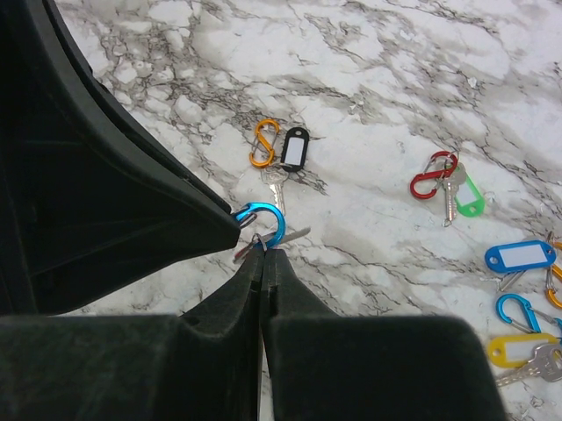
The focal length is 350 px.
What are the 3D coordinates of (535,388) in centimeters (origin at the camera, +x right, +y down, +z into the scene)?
(17.5, 12.3, 23.7)

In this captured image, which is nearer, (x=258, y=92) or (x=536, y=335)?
(x=536, y=335)

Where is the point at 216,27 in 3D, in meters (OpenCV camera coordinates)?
(-0.075, -0.209, 0.388)

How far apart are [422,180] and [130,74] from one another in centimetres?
32.1

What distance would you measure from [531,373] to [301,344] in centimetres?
28.7

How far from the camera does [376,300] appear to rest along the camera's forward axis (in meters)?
0.268

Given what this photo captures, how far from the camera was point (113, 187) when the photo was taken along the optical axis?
10.4 centimetres

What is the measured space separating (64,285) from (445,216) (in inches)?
10.70

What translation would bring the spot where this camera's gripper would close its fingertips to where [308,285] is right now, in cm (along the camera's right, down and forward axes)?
(2.8, 4.0, 12.7)

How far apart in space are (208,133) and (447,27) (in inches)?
10.79

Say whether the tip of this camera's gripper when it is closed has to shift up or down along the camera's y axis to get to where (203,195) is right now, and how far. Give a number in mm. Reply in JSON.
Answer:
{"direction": "up", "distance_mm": 25}

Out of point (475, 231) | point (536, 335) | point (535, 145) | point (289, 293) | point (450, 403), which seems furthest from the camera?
point (535, 145)

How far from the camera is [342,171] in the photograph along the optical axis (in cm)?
31.0

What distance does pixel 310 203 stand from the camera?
301mm

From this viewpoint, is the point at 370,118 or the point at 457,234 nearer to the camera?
the point at 457,234

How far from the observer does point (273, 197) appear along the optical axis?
306 millimetres

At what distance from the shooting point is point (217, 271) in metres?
0.287

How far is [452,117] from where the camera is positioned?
320mm

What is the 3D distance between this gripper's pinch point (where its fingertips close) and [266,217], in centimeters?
15.2

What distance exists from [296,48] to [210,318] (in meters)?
0.354

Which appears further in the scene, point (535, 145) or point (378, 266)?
point (535, 145)

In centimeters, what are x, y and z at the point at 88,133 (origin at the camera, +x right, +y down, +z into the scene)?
(-4.4, -1.8, 7.8)

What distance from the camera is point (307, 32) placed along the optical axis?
374 mm

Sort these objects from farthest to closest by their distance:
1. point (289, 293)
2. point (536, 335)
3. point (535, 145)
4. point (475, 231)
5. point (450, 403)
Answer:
point (535, 145), point (475, 231), point (536, 335), point (289, 293), point (450, 403)

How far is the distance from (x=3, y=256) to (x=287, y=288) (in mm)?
74

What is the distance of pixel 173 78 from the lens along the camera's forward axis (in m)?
0.366

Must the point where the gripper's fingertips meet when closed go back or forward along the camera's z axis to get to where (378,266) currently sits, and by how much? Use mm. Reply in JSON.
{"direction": "forward", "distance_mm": 128}
